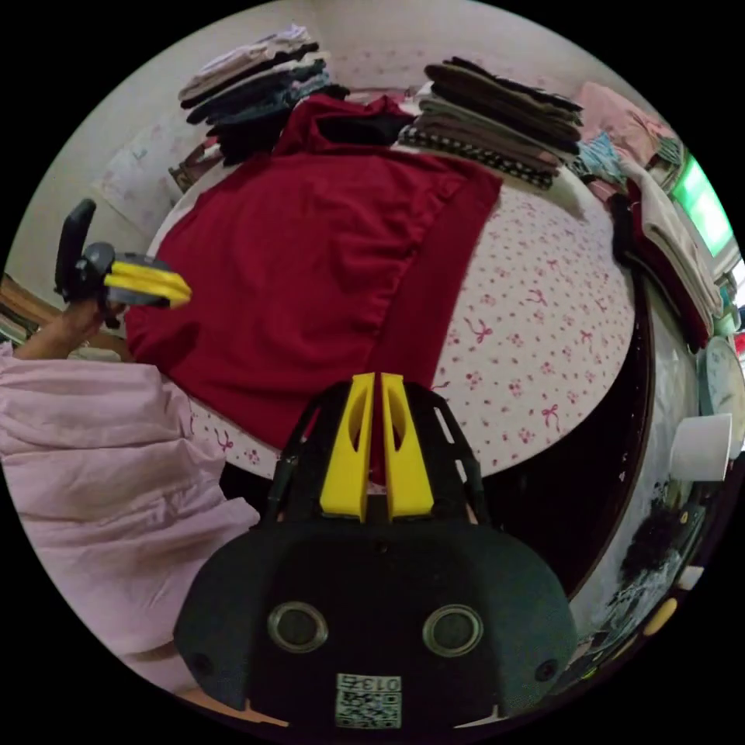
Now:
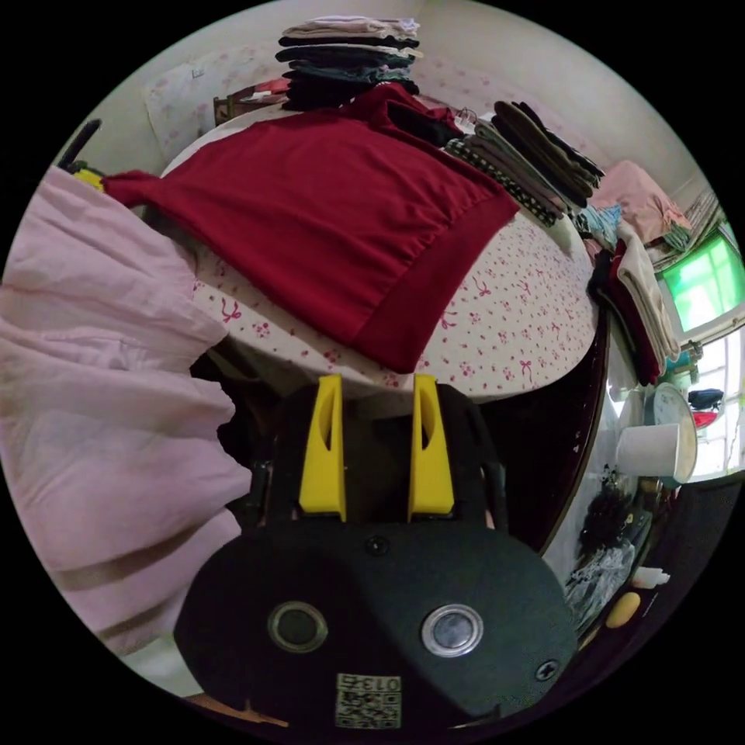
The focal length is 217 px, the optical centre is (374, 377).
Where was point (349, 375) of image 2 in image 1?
hidden
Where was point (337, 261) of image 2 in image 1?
[297, 366]
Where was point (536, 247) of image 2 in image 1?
[541, 226]
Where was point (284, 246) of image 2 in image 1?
[246, 362]
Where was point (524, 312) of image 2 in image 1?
[542, 336]
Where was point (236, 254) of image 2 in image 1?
[209, 382]
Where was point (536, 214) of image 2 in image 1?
[528, 180]
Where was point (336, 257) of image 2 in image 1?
[295, 361]
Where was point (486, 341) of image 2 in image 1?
[493, 405]
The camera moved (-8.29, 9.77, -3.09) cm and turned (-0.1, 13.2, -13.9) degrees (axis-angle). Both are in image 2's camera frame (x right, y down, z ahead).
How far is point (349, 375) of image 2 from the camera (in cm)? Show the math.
Same point in image 1: hidden, so can't triangulate
Depth by eye ≈ 21.5 cm
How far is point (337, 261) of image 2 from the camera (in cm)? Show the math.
Same point in image 1: (297, 366)
Lens distortion: too large to triangulate
Depth by eye ≈ 23.2 cm
